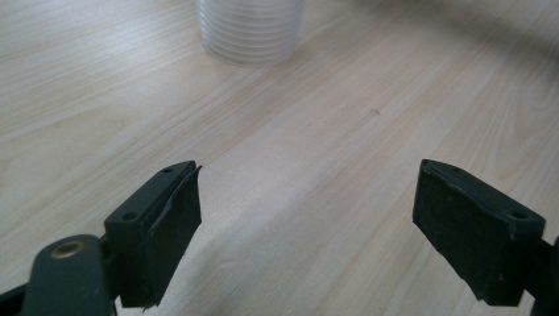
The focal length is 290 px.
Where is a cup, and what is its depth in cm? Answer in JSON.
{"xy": [249, 28], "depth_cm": 17.0}
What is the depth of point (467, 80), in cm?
21.7
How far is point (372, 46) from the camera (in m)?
0.224
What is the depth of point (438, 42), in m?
0.241
